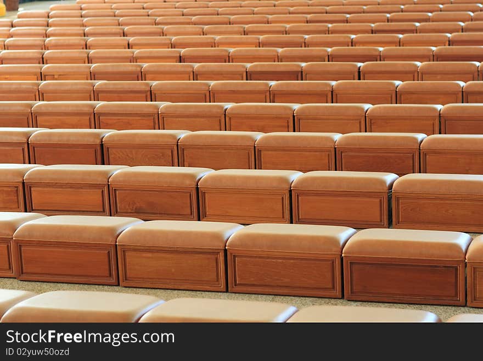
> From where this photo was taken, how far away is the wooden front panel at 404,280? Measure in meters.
~4.625 meters
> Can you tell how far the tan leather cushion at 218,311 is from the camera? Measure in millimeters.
~4061 millimeters
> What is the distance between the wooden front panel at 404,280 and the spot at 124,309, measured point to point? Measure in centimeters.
~124.3 centimeters
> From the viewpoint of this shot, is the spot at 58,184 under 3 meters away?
no
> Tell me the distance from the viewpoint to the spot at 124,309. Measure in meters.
~4.094 meters
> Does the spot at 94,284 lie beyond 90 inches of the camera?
yes
